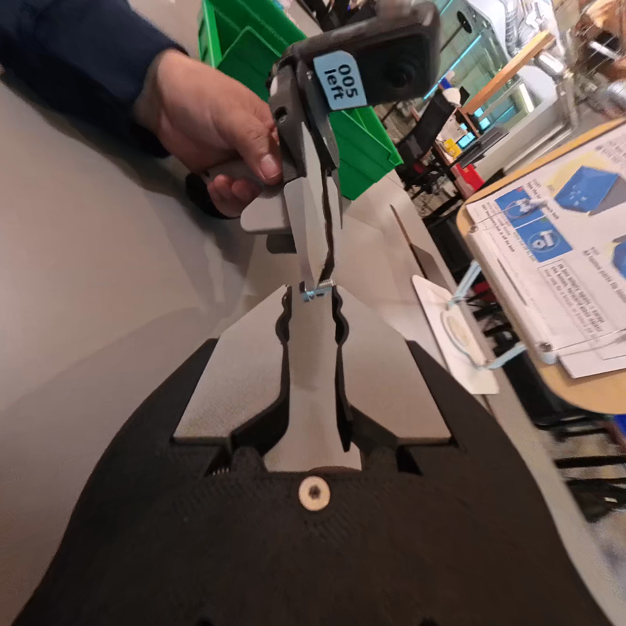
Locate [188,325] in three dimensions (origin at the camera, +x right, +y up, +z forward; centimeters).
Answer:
(-8.9, -0.9, 18.7)

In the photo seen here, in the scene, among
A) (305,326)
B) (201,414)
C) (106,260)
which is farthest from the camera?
(305,326)

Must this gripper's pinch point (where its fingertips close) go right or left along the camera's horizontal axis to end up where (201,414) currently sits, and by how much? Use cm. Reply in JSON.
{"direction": "left", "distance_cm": 2.9}

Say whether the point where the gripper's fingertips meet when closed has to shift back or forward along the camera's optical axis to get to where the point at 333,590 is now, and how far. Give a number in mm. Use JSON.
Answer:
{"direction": "back", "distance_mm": 114}

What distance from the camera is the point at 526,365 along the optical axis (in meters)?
1.598

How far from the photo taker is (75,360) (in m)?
0.140

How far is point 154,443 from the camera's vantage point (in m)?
0.061

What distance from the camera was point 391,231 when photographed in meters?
0.554

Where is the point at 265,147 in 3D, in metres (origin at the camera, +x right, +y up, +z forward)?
(-0.030, 0.106, 0.168)

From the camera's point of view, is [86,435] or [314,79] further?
[314,79]

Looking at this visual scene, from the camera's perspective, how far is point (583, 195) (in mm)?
340

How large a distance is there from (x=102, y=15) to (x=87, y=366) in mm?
234

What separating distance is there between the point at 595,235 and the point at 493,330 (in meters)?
2.364

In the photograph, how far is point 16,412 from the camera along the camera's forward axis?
11.9 cm

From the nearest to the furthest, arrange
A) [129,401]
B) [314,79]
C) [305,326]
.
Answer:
[129,401] → [314,79] → [305,326]

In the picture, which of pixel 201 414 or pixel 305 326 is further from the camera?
pixel 305 326

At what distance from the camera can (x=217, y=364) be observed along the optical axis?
0.084 metres

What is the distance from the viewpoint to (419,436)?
0.064m

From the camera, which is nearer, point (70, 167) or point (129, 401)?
point (129, 401)

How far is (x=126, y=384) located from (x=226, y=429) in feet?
0.392

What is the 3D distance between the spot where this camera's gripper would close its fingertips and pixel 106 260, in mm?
138

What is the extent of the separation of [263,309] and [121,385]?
0.103 m

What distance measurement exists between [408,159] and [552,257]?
2.789 meters

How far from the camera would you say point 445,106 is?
228.9 cm

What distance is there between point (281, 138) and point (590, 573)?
2.176ft

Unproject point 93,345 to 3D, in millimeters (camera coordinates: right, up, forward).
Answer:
(-123, -18, 148)

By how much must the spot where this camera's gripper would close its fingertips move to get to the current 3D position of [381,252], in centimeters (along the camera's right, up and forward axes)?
(12.3, 9.3, 31.4)
